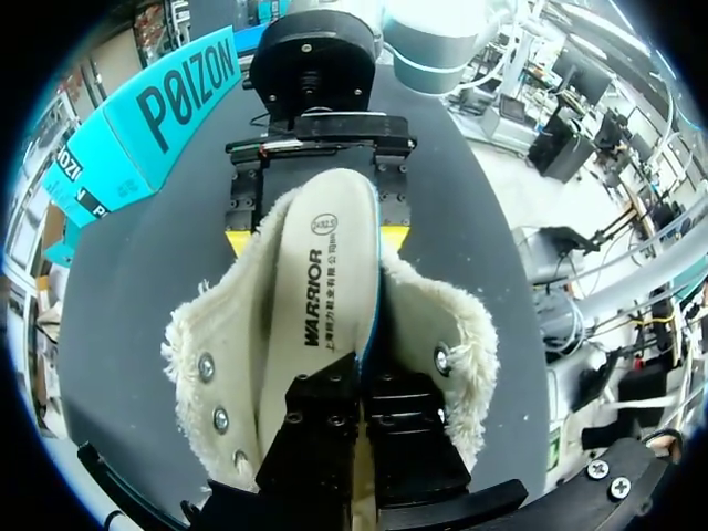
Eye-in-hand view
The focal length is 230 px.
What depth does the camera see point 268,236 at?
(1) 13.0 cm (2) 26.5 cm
1
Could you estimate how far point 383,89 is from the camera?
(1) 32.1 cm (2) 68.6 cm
1
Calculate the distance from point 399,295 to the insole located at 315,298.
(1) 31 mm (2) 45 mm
2
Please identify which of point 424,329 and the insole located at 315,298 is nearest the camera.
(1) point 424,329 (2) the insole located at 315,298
1
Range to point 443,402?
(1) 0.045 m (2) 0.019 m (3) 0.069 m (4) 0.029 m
3
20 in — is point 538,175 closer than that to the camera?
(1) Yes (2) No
2
